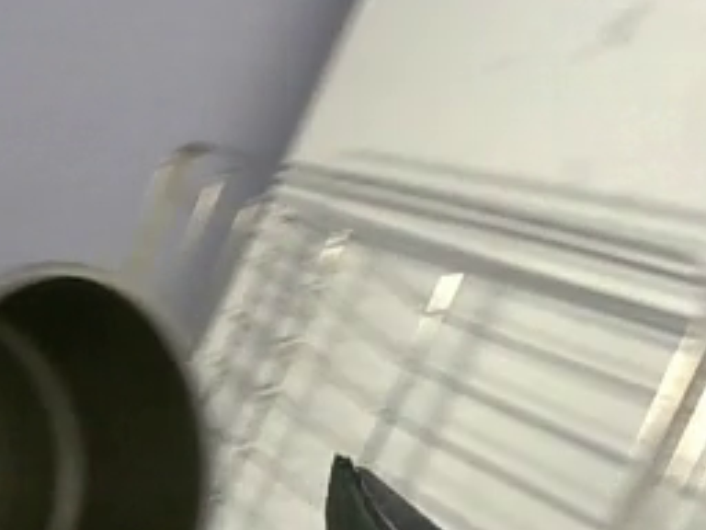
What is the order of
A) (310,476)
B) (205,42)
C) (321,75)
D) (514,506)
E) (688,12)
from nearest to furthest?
(514,506) → (688,12) → (310,476) → (205,42) → (321,75)

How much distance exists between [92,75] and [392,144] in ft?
0.694

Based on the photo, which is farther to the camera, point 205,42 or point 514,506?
point 205,42

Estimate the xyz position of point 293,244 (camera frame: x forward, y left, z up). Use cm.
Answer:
(75.1, 4.2, 1.4)

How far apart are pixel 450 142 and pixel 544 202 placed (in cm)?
9.3

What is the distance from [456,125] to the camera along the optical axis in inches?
26.64

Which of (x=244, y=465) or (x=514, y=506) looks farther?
(x=244, y=465)

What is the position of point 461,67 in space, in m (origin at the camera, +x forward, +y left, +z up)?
(0.693, -0.064, 0.119)

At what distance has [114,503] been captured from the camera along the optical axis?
221 mm

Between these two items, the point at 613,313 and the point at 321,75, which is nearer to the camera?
the point at 613,313

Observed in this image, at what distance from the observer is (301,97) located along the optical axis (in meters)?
0.840

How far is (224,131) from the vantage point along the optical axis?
2.647ft

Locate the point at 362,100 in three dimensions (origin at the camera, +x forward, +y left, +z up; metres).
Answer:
(0.757, -0.004, 0.110)

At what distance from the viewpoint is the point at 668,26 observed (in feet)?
1.925

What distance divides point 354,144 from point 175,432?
54.2 centimetres

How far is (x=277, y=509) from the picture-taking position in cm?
66.1

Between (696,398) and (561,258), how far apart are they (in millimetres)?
113

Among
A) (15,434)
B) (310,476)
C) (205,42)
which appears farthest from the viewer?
(205,42)

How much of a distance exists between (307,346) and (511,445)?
0.609ft

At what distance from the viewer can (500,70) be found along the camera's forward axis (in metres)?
0.666

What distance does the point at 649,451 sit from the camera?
0.497 metres

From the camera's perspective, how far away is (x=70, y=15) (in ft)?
2.369

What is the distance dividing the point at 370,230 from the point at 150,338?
488 mm
